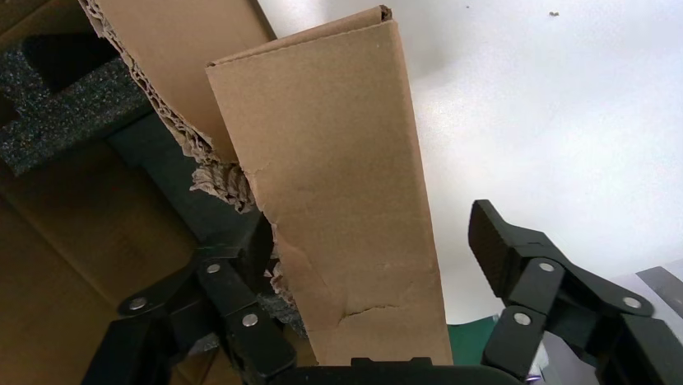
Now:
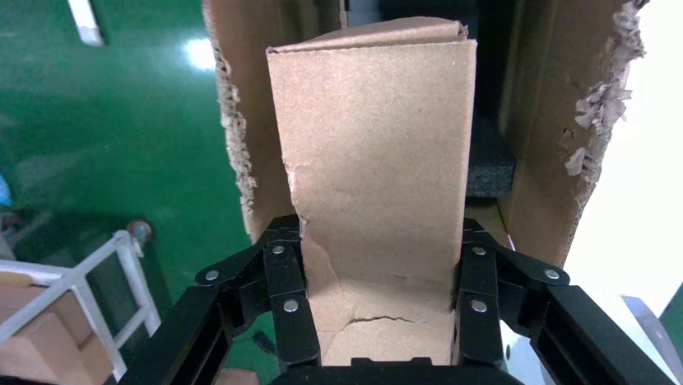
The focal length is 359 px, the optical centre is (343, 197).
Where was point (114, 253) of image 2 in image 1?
out of view
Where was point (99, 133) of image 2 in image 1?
hidden
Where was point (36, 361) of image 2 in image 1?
out of view
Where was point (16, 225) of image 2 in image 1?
out of view
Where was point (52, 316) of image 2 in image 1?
out of view
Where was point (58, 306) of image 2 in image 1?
out of view
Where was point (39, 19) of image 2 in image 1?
out of view
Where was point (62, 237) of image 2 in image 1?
out of view
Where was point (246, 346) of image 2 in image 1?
out of view
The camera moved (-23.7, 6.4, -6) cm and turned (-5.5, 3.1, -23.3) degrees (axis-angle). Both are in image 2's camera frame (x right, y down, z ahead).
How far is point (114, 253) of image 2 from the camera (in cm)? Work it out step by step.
Same point in image 1: out of view, so can't triangulate
Depth ≈ 146.9 cm
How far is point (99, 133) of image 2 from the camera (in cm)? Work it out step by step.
Same point in image 1: hidden, so can't triangulate
Depth ≈ 132.2 cm
